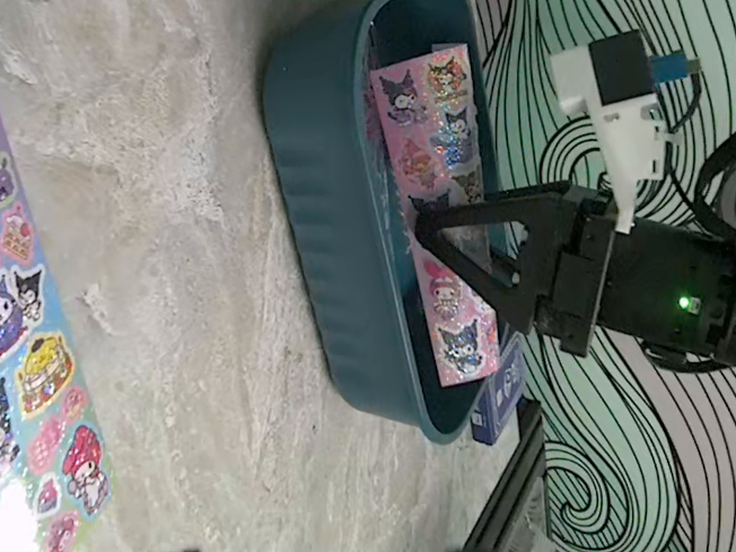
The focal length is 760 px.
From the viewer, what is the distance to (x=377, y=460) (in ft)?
1.692

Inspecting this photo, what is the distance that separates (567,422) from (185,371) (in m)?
0.570

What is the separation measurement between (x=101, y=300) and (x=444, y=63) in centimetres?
22.2

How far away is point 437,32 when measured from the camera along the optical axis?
1.470ft

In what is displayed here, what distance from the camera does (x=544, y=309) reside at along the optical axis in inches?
16.03

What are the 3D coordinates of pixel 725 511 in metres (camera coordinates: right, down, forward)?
(0.339, 0.203, 0.792)

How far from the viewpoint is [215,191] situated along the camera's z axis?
1.169 ft

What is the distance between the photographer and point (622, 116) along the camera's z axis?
38.6 cm

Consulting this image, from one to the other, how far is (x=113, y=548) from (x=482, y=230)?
0.784 feet

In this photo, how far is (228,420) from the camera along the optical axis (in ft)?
1.239

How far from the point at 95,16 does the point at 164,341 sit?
0.436 feet

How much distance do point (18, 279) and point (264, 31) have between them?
181mm

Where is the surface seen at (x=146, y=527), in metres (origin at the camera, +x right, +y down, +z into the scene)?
(-0.095, 0.097, 0.335)

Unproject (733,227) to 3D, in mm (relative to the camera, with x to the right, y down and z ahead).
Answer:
(184, -26, 398)

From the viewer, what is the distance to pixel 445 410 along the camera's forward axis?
0.462m

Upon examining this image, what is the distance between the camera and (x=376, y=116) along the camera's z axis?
0.432m

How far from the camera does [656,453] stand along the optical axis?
800 mm
